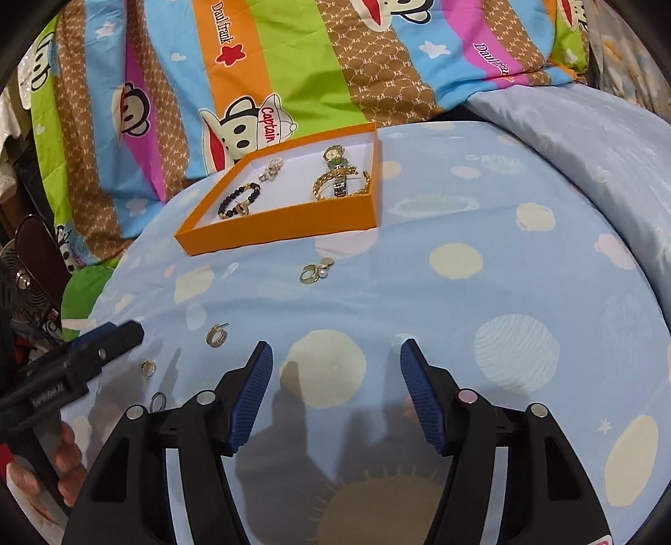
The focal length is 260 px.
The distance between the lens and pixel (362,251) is 184 millimetres.
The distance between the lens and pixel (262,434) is 117 millimetres.
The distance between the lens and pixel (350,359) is 133 millimetres.
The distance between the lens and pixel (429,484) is 81 millimetres.
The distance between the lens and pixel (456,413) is 68 millimetres.
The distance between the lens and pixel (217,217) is 292 millimetres.
